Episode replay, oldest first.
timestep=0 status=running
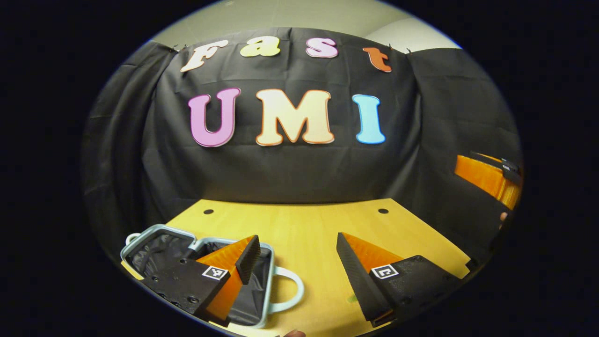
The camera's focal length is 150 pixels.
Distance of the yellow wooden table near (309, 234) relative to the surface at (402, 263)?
approximately 453 millimeters
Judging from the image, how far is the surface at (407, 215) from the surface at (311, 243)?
approximately 462 millimeters
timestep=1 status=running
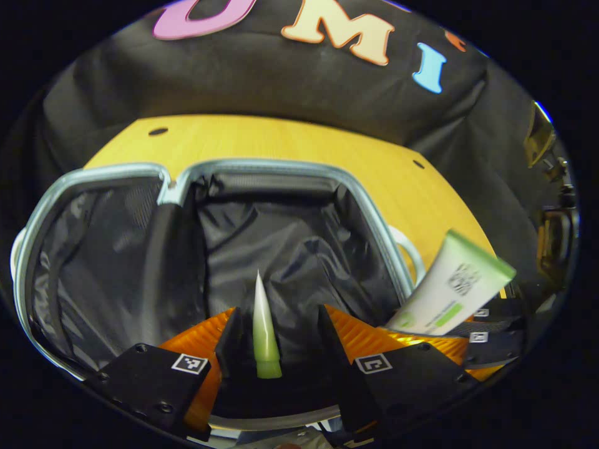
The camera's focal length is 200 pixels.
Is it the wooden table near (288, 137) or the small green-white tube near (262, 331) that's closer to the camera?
the small green-white tube
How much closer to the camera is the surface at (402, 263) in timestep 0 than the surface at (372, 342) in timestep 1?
23 millimeters
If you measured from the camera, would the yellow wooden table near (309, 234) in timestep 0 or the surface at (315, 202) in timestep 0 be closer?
the yellow wooden table near (309, 234) in timestep 0
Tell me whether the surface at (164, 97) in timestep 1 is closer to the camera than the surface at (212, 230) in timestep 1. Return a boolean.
false
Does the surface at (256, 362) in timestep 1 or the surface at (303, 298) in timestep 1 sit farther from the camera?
the surface at (303, 298) in timestep 1
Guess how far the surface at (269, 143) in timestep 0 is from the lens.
approximately 630 millimeters
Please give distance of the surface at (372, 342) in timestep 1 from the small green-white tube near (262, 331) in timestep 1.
approximately 103 millimeters
